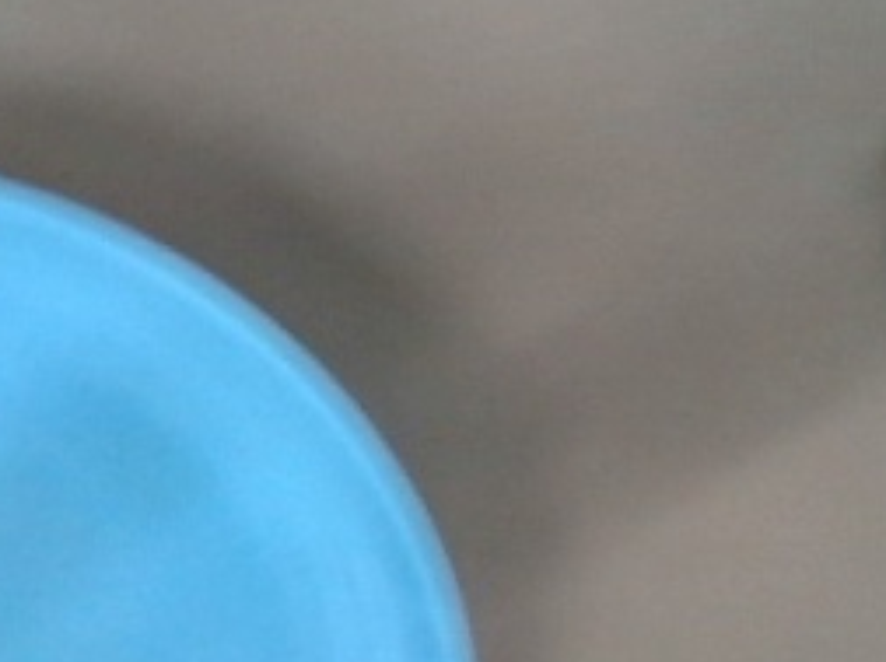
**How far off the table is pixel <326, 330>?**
Roughly 0.0 centimetres.

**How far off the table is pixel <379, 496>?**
Roughly 1.9 centimetres.

